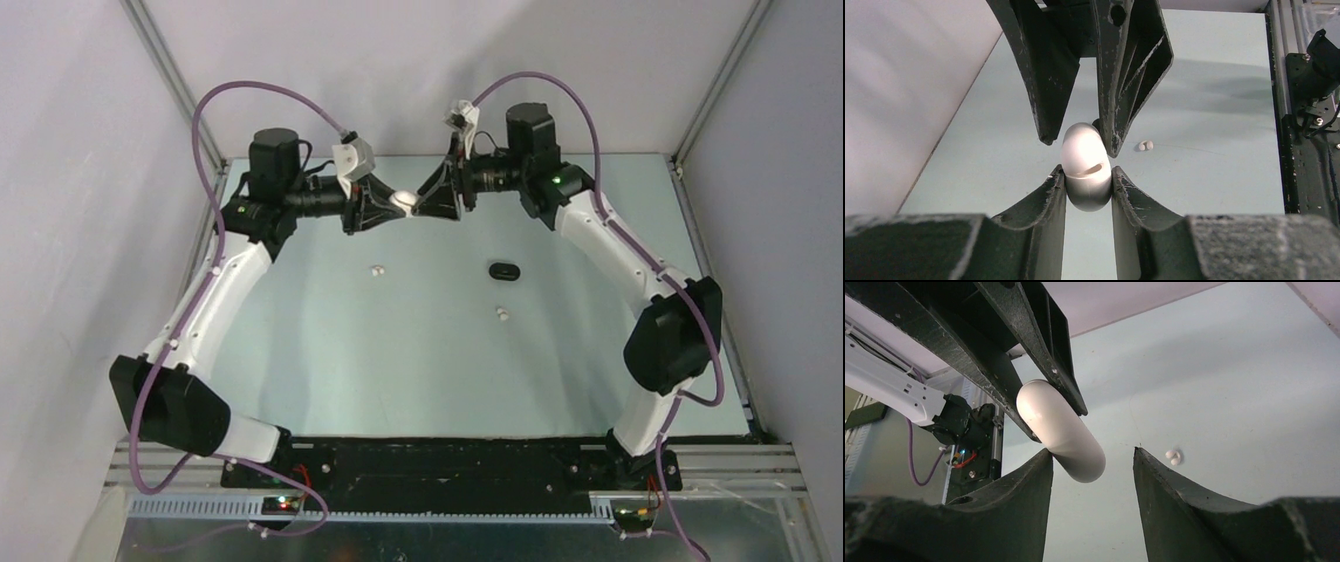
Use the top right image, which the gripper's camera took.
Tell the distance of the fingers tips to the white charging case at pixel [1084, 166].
1.2 in.
